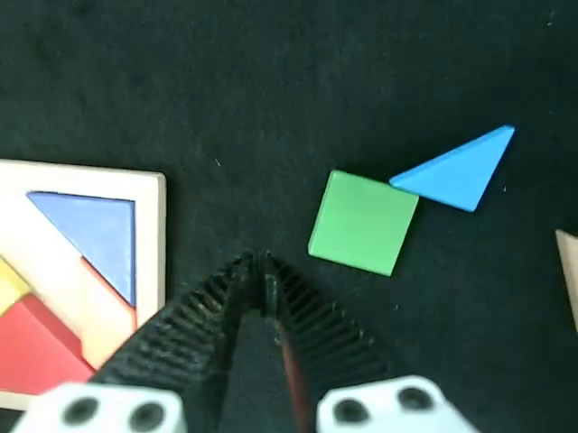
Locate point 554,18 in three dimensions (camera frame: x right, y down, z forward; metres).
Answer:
(0.102, -0.073, 0.154)

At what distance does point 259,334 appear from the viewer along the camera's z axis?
186mm

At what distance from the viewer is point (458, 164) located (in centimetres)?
15.9

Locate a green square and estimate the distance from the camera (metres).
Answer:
(363, 222), 0.164 metres

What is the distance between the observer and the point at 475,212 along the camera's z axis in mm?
169

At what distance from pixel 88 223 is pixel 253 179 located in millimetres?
73

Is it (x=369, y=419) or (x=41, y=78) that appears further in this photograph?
(x=41, y=78)

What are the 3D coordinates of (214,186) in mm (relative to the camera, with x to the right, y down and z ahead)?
(-30, -11, 174)

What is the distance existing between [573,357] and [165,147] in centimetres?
19.8

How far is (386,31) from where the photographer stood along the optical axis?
0.529 feet

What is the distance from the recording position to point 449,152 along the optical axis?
0.539ft

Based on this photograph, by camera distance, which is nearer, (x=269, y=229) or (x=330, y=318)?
(x=330, y=318)

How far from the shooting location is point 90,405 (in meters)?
0.075

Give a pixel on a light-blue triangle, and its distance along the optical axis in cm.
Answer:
(456, 172), 16.0 cm

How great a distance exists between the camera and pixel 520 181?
16.5 centimetres

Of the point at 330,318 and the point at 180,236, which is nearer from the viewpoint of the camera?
the point at 330,318

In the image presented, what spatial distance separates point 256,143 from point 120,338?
10.6cm

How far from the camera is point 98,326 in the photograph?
0.183 metres

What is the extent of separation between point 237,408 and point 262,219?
0.093 m
